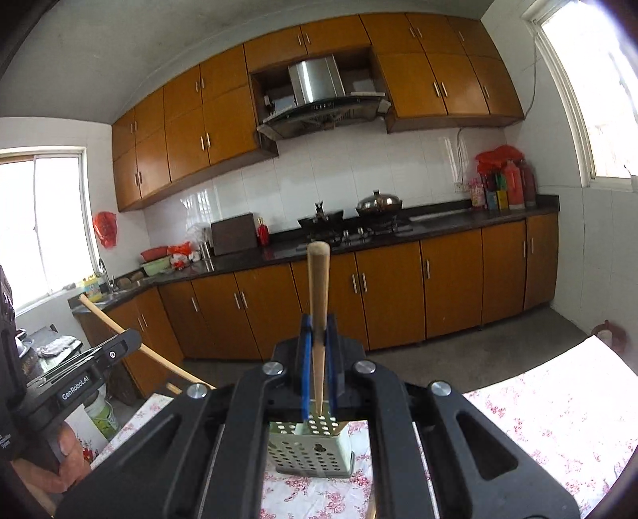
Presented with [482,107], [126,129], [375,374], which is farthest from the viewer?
[126,129]

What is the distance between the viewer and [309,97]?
1.414m

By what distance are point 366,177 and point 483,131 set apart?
1.179 meters

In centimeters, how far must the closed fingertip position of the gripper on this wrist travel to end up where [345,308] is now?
137.2

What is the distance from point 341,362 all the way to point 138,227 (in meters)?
2.797

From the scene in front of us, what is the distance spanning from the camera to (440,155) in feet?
5.463

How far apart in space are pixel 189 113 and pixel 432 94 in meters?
1.790

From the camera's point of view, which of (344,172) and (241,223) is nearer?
(344,172)

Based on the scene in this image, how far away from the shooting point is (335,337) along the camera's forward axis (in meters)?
0.098

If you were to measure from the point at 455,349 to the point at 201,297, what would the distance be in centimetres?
175.9

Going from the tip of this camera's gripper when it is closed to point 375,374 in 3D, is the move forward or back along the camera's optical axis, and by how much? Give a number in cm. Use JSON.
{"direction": "back", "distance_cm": 5.5}

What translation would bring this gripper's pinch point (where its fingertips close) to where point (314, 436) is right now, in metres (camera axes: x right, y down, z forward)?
(-0.005, 0.174, 0.109)

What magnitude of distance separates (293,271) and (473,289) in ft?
3.753

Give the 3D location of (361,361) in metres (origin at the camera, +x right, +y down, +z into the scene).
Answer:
(0.015, 0.036, 0.081)

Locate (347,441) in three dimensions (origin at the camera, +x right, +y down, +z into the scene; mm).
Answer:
(43, 260, 282)

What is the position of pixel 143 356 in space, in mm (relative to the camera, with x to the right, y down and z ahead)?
(-1273, 699, 1351)

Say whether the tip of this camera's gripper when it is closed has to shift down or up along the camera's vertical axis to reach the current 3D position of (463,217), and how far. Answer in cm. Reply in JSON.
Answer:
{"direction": "up", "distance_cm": 33.1}

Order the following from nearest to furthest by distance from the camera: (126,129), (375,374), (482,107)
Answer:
(375,374) → (482,107) → (126,129)

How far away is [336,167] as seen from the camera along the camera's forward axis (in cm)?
181.5

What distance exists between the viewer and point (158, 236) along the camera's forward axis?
7.275 feet

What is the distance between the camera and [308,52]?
4.131 feet

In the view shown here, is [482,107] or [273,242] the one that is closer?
[482,107]

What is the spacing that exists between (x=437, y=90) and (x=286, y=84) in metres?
1.199

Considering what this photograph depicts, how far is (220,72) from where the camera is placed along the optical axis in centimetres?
135.7

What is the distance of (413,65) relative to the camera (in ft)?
3.904

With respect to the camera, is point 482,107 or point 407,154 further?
point 407,154

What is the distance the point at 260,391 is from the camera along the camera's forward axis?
2.63 inches
